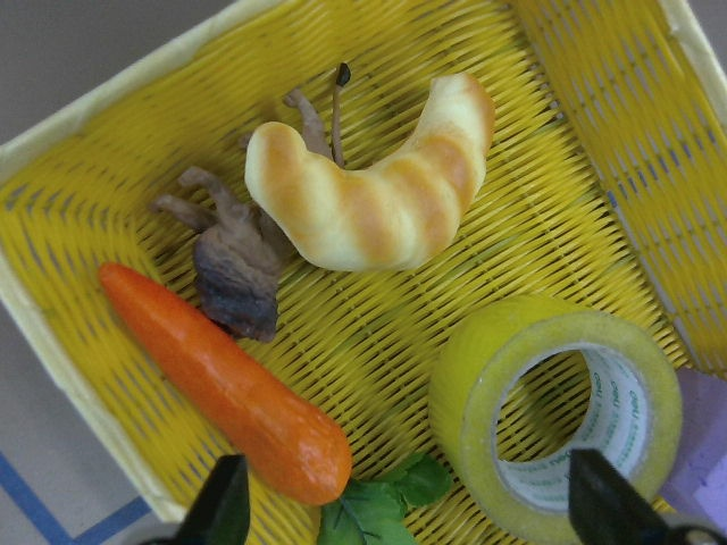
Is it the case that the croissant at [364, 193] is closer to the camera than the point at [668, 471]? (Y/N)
Y.
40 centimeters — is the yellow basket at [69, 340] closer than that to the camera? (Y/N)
Y.
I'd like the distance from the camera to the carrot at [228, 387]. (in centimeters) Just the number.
23.2
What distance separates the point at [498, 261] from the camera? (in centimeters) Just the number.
28.9
